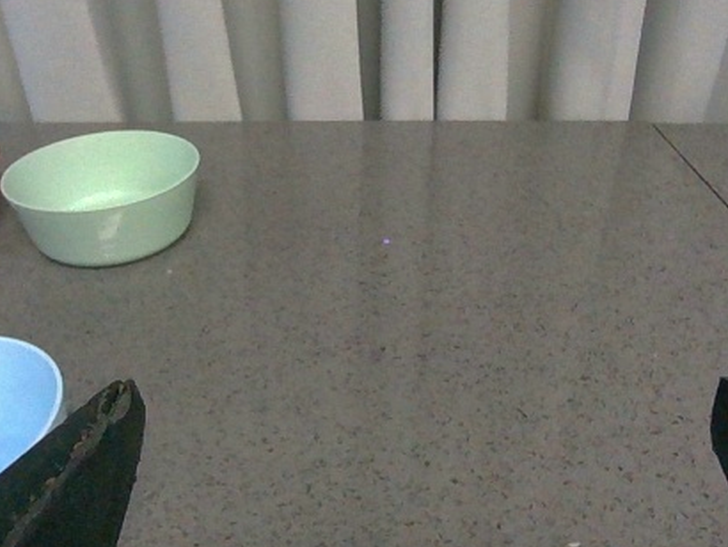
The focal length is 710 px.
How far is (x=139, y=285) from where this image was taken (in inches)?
16.00

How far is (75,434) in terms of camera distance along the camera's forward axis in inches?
3.30

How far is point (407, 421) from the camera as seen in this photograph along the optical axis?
0.315m

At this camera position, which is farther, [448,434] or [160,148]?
[160,148]

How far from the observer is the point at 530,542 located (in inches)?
10.36

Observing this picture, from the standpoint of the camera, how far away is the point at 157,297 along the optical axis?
0.396m

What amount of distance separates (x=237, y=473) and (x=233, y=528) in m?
0.026

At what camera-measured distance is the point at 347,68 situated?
0.609 metres

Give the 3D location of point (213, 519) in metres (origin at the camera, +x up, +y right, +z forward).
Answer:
(-0.093, -0.057, 0.272)

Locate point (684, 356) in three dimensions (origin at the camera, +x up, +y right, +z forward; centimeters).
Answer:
(-4.0, 15.7, 35.2)

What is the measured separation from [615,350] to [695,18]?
37.5 cm

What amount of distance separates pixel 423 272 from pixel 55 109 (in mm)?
414

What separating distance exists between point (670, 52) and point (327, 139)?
308 millimetres

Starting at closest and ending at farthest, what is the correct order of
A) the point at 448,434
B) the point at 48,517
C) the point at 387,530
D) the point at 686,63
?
the point at 48,517, the point at 387,530, the point at 448,434, the point at 686,63

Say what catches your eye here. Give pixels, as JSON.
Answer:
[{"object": "green bowl", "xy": [103, 198]}]

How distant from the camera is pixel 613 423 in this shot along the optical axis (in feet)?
1.026

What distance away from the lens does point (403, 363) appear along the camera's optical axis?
34.8cm
